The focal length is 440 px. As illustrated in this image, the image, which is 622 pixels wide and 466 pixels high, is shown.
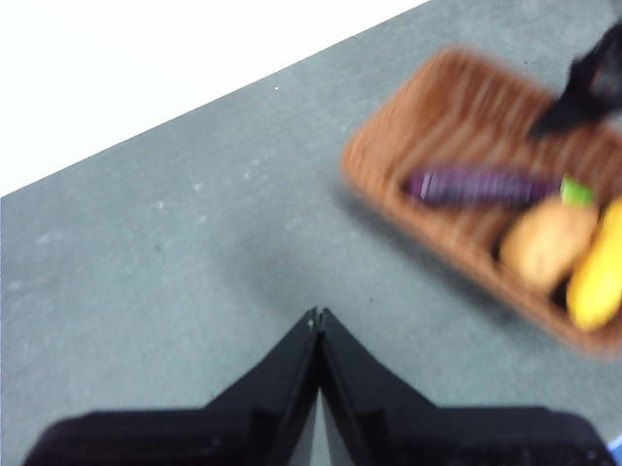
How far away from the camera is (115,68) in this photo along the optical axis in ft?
2.310

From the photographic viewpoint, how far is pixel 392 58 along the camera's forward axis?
0.819m

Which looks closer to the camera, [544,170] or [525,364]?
[525,364]

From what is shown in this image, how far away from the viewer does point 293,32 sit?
81.6 centimetres

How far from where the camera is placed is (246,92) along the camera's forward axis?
833 millimetres

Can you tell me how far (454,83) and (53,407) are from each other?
625 mm

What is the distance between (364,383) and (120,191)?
73.4 centimetres

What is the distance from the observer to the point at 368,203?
24.86 inches

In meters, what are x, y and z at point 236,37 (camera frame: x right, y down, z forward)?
(-0.142, -0.342, 0.769)

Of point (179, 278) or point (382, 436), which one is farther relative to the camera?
point (179, 278)

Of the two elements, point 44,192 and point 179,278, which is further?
point 44,192

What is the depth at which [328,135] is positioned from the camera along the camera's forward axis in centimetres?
73.0

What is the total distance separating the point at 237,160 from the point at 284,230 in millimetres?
176

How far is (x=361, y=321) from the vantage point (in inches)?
20.84

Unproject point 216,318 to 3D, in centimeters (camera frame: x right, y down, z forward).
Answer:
(-13.0, 10.8, 56.4)

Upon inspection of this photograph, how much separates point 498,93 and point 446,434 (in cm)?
53.8

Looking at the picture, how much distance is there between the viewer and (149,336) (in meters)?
0.565

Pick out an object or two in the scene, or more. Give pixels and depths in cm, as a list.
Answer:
- basket (457, 127): 57.4 cm
- yellow corn (601, 267): 38.1 cm
- brown potato (546, 244): 41.2 cm
